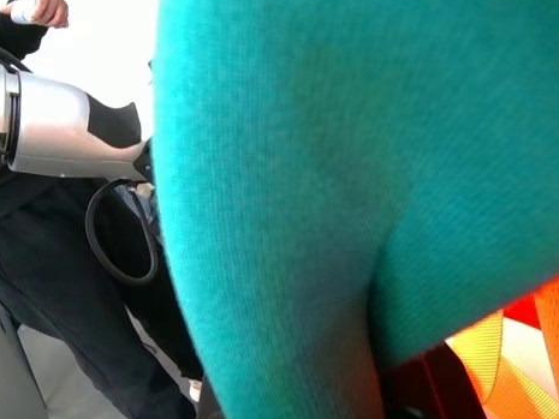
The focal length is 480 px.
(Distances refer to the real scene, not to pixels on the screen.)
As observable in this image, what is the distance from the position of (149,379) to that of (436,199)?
0.905 m

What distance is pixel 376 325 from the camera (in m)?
0.057

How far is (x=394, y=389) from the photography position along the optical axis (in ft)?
0.208

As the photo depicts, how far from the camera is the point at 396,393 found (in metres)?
0.063

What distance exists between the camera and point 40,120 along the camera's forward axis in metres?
0.307

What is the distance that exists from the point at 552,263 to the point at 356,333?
24mm

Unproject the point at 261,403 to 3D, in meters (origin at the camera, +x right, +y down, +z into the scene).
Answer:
(-0.002, 0.022, 0.052)

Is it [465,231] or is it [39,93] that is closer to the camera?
[465,231]

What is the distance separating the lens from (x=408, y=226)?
5.4cm

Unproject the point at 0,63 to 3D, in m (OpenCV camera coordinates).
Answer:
(-0.175, -0.092, 0.300)

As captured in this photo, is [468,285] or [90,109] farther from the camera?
[90,109]

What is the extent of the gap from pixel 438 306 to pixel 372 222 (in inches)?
0.52

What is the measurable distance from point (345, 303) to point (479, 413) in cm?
2.8

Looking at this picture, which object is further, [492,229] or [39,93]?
[39,93]

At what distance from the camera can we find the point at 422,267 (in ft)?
0.178

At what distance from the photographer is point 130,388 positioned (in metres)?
0.850

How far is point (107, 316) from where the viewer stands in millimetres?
822

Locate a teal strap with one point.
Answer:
[297,245]
